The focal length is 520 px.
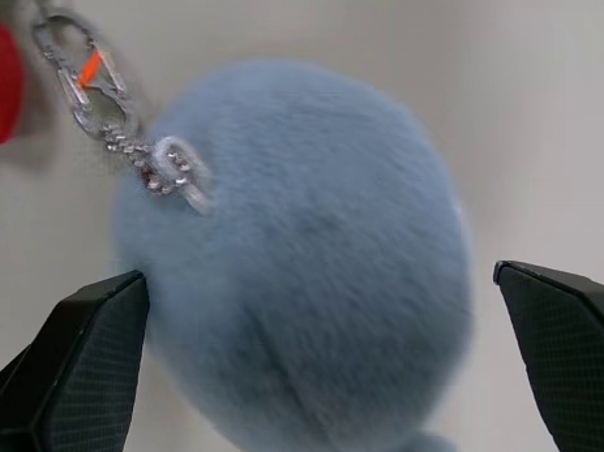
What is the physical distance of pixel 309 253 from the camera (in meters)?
0.089

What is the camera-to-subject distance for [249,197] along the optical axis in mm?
89

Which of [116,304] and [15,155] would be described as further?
[15,155]

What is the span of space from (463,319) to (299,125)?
0.047 meters

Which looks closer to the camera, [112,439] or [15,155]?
[112,439]

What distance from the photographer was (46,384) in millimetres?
62

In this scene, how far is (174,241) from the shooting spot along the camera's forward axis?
91 mm

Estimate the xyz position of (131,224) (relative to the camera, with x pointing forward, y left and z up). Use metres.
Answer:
(0.094, 0.032, 0.000)

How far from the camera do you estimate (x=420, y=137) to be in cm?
9.9

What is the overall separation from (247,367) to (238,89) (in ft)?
0.169

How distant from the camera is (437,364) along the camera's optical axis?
0.094 m

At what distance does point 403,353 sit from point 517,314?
21 mm

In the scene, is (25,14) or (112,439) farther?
(25,14)

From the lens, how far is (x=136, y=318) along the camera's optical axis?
85 millimetres

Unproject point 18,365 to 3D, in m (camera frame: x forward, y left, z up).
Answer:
(0.065, 0.037, -0.018)

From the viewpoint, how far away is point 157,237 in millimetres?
91

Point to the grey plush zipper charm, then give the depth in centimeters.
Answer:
(303,271), 8.8 centimeters
